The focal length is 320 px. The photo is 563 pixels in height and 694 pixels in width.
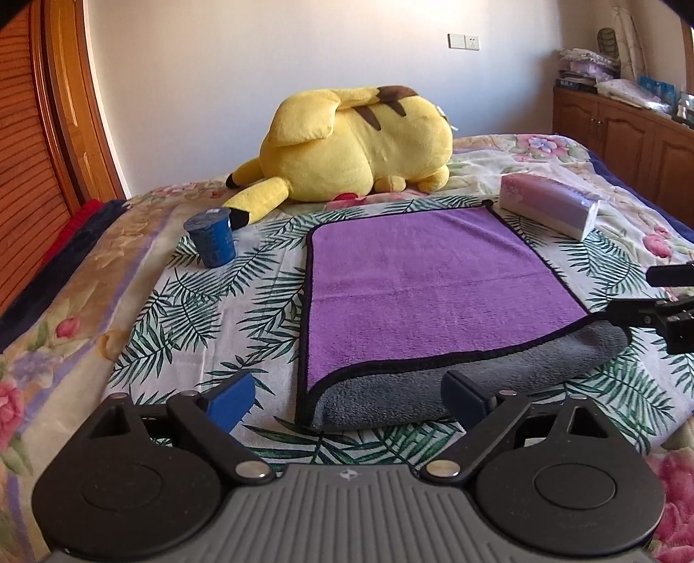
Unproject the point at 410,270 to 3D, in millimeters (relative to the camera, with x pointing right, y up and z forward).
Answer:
(66, 33, 350)

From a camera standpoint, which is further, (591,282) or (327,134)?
(327,134)

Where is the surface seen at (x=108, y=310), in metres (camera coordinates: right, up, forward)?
(-0.351, -0.015, 0.373)

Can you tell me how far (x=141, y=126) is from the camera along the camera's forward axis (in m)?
1.252

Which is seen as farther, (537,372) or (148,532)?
(537,372)

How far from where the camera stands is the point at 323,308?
31.3 cm

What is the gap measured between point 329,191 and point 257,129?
3.740 feet

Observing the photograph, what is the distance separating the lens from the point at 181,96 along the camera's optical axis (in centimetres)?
121.0

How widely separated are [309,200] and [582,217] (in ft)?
1.511

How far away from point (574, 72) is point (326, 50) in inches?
51.86

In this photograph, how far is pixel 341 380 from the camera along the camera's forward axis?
0.205 metres

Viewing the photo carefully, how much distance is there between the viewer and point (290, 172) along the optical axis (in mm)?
536

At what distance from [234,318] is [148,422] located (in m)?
0.250

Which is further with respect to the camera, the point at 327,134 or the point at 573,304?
the point at 327,134

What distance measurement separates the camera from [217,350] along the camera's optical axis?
0.289m

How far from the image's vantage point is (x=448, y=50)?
1195 millimetres

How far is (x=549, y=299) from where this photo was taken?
29.1cm

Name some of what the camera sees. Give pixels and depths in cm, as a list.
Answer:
- white switch plate (460, 41): 115.7 cm
- plain pale wall (303, 52): 117.4 cm
